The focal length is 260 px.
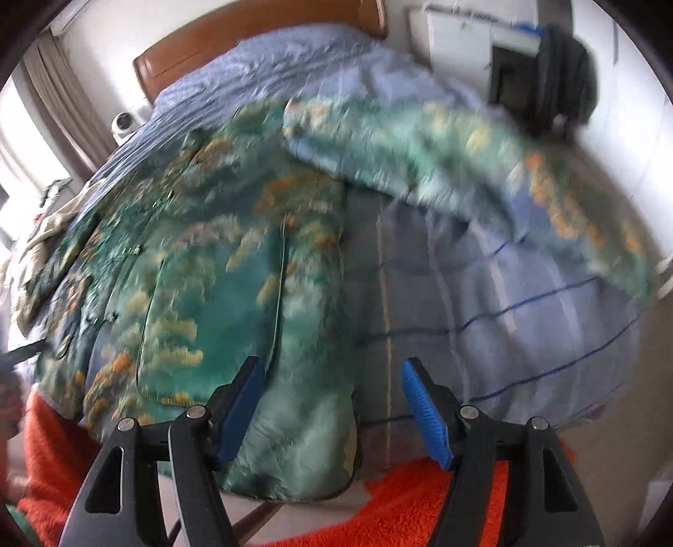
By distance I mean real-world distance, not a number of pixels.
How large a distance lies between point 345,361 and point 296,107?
403 millimetres

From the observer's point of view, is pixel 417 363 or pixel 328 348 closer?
pixel 417 363

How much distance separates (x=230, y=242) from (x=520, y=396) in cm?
24.3

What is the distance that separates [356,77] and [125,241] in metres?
0.610

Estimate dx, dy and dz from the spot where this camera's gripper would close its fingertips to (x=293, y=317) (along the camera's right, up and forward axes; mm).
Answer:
(-24, 21, 19)

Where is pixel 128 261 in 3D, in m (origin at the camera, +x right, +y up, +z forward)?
(-0.252, 0.035, 0.244)

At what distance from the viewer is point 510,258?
16.0 centimetres

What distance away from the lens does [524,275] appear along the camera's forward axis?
0.148 metres

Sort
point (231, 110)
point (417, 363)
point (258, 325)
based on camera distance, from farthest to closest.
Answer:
point (231, 110), point (258, 325), point (417, 363)

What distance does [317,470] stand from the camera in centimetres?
10.2

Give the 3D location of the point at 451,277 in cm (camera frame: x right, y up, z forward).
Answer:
(8.9, 0.9, 17.8)

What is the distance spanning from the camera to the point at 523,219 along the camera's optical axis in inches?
6.20

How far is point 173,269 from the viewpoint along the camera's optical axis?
0.203 m

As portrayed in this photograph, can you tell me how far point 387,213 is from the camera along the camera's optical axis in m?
0.215

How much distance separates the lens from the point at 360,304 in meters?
0.169

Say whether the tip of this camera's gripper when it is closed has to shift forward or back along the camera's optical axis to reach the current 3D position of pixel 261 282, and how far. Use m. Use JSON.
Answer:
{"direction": "forward", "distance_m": 0.041}

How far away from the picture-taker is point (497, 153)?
0.581ft

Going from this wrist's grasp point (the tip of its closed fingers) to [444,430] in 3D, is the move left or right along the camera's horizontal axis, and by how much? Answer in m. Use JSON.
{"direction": "right", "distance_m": 0.033}

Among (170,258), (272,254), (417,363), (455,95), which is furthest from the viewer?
(455,95)

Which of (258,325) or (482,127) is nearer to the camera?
(258,325)

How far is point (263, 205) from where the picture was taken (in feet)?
0.723

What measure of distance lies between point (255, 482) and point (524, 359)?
0.576 feet

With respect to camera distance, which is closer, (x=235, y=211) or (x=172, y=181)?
(x=235, y=211)

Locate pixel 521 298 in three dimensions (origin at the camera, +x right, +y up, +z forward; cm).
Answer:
(13.0, -0.6, 14.3)

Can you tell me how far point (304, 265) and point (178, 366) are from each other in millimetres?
115

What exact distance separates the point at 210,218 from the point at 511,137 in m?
0.316

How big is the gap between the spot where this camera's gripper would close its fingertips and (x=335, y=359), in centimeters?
0.1
